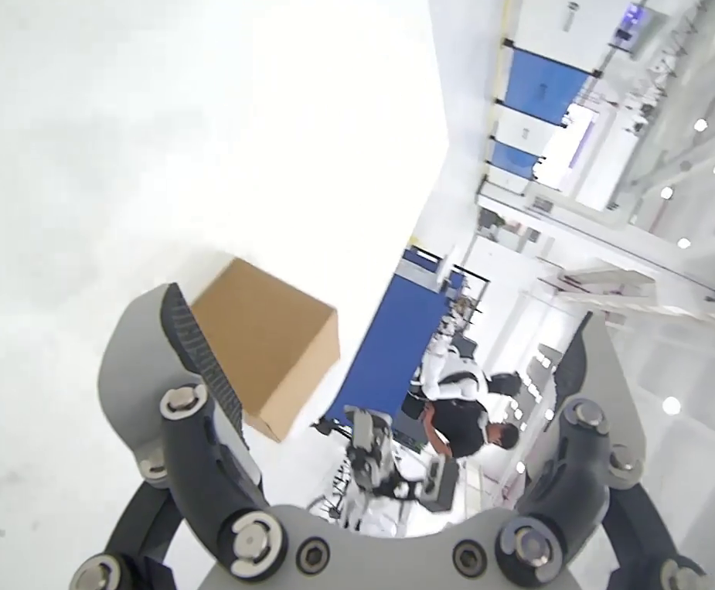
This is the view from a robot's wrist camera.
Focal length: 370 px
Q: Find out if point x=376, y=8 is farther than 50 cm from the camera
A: nope
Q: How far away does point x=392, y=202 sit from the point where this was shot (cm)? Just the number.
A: 53.7
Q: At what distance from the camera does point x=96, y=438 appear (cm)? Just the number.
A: 21.8
